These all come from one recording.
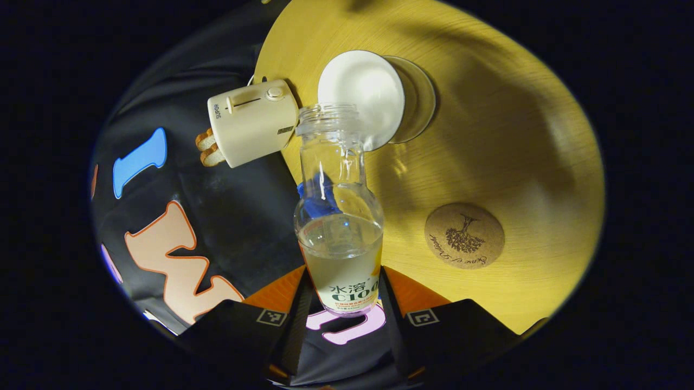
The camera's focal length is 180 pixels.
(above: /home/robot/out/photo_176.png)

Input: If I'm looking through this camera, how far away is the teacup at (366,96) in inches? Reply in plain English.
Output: The camera is 5.0 inches from the teacup at (366,96).
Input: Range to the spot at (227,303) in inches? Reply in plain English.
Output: 2.5 inches.
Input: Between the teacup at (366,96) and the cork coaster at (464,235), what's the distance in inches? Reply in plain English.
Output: 7.1 inches
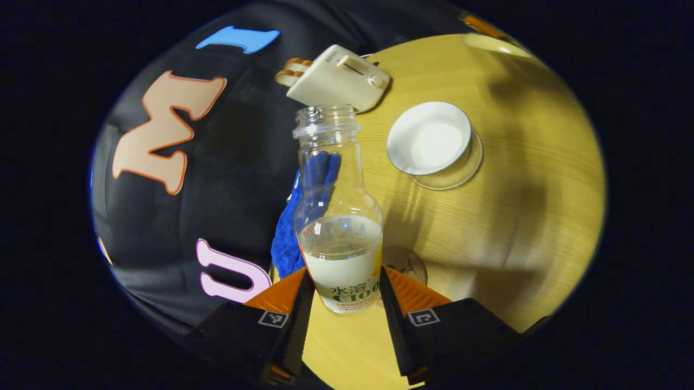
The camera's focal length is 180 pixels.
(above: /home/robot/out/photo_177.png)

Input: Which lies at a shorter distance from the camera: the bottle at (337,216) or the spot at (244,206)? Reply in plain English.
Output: the bottle at (337,216)
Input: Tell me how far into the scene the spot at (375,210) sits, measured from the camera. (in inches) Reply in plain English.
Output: It's about 3.9 inches away.
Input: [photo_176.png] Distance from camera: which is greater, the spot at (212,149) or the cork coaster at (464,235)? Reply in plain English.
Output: It's the spot at (212,149).
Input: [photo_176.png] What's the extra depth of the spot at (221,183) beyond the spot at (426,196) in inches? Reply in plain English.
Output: 8.5 inches farther.
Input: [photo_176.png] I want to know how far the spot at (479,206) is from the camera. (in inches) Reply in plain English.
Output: About 4.9 inches.
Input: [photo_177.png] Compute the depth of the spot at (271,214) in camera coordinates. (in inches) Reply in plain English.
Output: Somewhere near 19.2 inches.
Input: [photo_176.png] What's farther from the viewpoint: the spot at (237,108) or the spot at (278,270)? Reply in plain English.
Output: The spot at (278,270), by depth.
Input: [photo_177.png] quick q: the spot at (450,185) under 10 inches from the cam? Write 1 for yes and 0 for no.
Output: 1
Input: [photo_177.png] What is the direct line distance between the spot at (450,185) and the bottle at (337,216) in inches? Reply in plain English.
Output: 5.1 inches or so.
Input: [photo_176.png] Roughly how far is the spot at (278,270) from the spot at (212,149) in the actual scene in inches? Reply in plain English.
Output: Roughly 14.8 inches.
